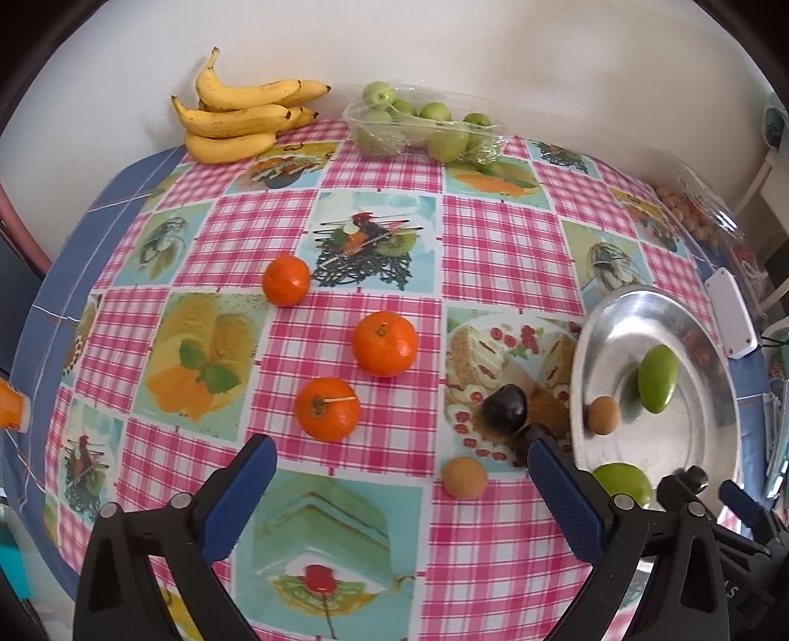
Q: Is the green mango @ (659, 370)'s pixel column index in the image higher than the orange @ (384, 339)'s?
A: yes
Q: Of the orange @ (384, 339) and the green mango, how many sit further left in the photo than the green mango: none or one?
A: one
